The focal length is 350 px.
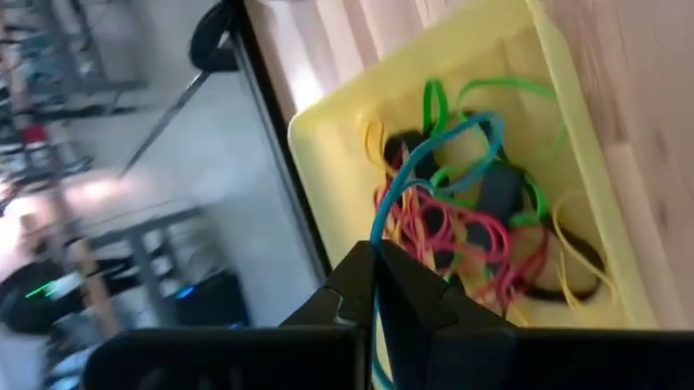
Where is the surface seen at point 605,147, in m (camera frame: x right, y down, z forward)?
(0.137, -0.027, 0.186)

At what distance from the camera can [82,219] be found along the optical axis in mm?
3423

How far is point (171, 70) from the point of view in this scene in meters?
2.442

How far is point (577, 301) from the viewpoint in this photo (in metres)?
0.216

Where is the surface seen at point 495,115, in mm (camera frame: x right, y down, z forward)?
(91, -52, 219)

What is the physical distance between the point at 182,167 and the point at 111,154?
136.9 cm

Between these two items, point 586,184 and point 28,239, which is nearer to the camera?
point 586,184

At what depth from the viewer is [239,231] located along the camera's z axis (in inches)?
95.35

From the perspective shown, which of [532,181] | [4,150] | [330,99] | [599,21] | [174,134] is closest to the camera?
[599,21]

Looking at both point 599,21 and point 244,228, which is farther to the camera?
point 244,228

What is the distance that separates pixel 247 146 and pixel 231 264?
1.020m

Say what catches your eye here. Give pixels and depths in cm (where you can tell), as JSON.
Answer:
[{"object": "bin", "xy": [587, 141], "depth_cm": 18.9}, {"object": "blue rubber band", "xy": [435, 152]}]

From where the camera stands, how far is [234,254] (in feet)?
8.452

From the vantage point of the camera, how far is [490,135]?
0.220 metres

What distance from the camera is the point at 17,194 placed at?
10.284ft

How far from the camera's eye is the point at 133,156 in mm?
3241

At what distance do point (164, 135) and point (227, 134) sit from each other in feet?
3.014
